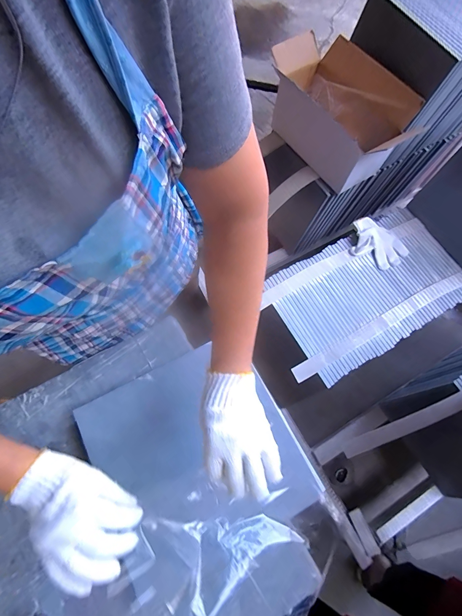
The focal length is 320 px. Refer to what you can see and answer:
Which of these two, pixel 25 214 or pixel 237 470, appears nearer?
pixel 25 214

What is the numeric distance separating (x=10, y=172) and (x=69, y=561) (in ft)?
1.25

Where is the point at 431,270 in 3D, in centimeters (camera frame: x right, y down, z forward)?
(54.6, -10.3, 85.8)

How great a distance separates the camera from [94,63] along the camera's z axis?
16.1 centimetres

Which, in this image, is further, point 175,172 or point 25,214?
point 175,172

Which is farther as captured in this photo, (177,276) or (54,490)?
(177,276)

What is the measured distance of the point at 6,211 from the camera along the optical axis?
0.602ft

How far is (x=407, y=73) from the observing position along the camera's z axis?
2.786 feet

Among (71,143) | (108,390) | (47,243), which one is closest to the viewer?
(71,143)

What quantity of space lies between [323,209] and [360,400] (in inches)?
29.49

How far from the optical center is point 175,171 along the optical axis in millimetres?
256

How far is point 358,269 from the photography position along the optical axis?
0.86 m

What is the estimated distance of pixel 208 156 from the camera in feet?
0.83

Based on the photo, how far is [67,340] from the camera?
1.795 ft

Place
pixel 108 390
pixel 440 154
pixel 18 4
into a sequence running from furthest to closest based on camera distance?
pixel 440 154 → pixel 108 390 → pixel 18 4

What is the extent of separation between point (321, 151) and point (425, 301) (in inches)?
19.70

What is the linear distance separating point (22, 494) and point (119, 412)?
19.6cm

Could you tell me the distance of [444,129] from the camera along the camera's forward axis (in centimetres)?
98.8

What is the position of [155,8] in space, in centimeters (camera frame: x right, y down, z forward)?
(-3.9, -15.4, 16.2)

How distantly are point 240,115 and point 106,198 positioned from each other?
0.13 metres

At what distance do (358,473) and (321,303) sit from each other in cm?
67.4

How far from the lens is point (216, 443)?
360 millimetres

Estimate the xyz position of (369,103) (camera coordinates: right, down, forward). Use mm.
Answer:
(376, -556, 858)
